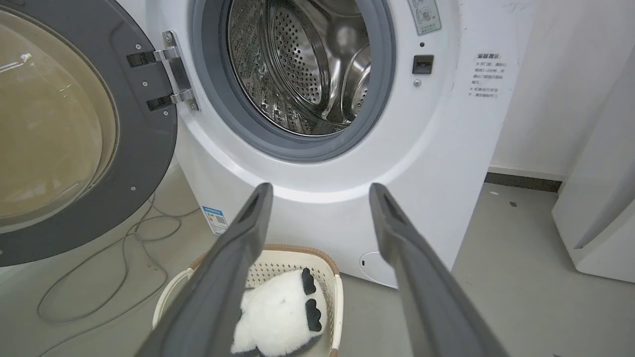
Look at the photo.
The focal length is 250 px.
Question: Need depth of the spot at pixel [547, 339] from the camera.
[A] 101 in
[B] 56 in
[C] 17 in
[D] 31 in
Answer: C

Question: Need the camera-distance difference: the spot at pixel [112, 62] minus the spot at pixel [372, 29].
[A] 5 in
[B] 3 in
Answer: B

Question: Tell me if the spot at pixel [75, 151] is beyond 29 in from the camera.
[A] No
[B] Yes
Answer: A

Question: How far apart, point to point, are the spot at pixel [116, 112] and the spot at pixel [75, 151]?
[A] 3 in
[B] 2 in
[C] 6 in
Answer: A

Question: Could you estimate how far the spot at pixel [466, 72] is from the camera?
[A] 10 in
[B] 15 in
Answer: A

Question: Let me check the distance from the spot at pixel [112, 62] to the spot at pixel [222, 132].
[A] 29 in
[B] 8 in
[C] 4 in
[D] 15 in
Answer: B

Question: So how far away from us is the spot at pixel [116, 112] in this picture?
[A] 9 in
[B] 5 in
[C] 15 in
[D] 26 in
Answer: C

